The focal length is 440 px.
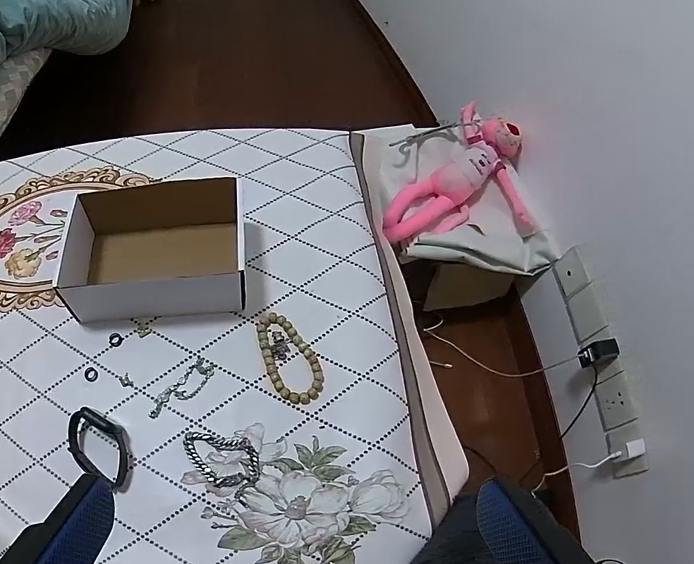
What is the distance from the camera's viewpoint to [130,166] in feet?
1.653

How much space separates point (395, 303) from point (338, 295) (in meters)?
0.067

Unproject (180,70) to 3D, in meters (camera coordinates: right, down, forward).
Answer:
(-0.567, -0.793, 1.370)

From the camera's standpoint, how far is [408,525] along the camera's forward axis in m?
0.337

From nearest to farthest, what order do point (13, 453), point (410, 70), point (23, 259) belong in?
point (13, 453) < point (23, 259) < point (410, 70)

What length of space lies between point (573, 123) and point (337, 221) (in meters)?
0.554

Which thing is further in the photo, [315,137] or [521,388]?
[521,388]

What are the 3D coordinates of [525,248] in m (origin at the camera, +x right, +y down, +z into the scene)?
(0.381, -0.082, 0.878)

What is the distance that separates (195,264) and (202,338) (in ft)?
0.282

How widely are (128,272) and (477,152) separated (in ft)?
2.454

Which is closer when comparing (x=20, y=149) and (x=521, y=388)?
(x=521, y=388)

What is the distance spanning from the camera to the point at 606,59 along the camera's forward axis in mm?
595

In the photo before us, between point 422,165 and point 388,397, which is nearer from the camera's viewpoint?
point 388,397

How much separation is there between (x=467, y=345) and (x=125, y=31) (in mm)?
1523

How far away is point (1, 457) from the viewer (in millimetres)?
289

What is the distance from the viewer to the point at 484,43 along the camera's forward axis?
0.956 metres

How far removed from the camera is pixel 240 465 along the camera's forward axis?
13.45 inches

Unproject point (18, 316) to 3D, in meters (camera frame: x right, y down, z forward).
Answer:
(-0.349, 0.024, 0.369)

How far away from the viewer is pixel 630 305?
0.631m

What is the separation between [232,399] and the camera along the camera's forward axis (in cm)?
37.2

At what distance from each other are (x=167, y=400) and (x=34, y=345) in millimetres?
163

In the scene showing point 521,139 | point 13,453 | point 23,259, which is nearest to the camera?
point 13,453

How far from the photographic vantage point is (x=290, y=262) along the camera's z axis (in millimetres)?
463
